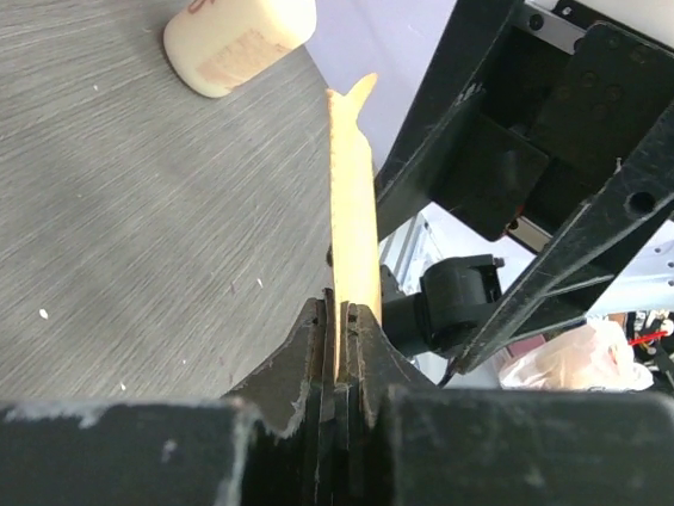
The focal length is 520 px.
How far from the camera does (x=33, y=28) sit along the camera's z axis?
34.3 cm

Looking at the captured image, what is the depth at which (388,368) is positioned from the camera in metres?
0.092

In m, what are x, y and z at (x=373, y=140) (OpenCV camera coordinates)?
(0.056, -0.169, 0.773)

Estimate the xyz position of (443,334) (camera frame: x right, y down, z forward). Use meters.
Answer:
(0.100, 0.077, 0.485)

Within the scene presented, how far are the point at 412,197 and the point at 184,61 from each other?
308 millimetres

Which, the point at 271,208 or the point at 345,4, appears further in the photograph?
the point at 345,4

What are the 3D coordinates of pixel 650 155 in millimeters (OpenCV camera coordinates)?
(102, -32, 164)

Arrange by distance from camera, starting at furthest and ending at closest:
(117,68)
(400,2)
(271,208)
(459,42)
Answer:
(400,2) → (271,208) → (117,68) → (459,42)

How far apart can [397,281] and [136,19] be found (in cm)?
41.9

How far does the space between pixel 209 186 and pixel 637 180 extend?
0.339m

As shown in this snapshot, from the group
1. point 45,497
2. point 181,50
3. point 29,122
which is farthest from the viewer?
point 181,50

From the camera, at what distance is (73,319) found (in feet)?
0.981

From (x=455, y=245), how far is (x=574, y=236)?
688 mm

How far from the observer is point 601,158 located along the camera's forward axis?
0.192 m

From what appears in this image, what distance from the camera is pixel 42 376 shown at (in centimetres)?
27.4

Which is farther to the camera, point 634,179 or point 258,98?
point 258,98

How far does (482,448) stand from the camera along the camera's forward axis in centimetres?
3.2

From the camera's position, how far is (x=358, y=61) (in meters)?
0.712

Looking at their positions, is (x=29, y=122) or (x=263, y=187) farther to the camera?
(x=263, y=187)

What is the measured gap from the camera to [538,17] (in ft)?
0.618

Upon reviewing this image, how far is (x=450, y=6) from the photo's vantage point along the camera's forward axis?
0.646 meters

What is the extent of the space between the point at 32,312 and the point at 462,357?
0.769ft

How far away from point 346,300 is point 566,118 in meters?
0.121
